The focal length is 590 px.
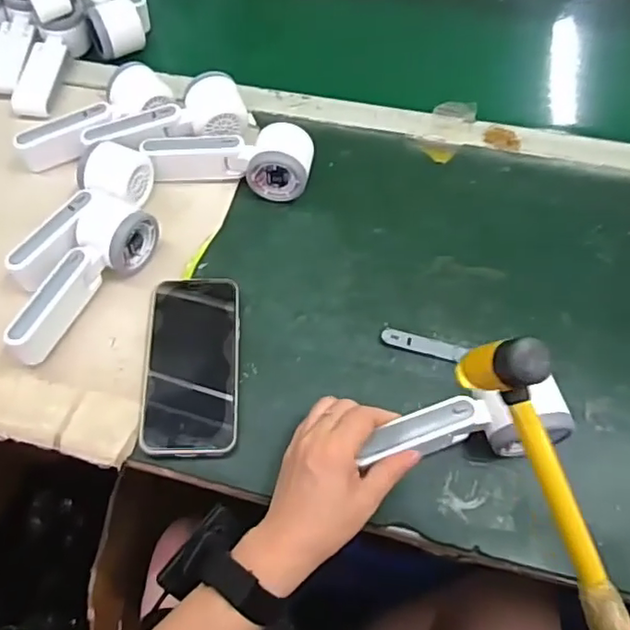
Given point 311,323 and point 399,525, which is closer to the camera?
point 399,525

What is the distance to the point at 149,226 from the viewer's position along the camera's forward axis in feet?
1.76

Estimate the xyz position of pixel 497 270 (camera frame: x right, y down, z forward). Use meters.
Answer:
(0.162, -0.040, 0.561)

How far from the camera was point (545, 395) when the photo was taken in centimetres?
45.4

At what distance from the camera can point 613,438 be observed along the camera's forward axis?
47.8 cm

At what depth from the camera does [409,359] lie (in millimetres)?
507

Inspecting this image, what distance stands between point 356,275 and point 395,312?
0.05 meters

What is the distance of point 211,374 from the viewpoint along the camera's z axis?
485mm

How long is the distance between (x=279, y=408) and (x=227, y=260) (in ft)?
0.53

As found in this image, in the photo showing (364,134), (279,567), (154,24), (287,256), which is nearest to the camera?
(279,567)

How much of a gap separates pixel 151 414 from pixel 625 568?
0.36 m

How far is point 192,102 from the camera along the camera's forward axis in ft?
2.02

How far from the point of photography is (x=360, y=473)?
411 mm

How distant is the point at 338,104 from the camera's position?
2.231 ft

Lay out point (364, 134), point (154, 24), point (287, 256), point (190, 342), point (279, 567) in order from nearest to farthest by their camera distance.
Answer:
point (279, 567) < point (190, 342) < point (287, 256) < point (364, 134) < point (154, 24)

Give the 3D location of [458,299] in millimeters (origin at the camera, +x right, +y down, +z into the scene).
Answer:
(125, -12, 546)

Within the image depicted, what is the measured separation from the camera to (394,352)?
0.51 m

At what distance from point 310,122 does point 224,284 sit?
0.777ft

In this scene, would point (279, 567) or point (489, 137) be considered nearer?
point (279, 567)

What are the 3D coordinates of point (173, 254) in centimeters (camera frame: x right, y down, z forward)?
(-13.9, -5.7, 55.8)

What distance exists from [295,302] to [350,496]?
0.662 feet

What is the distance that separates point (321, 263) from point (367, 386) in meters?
0.14

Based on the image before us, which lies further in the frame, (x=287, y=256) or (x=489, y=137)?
(x=489, y=137)
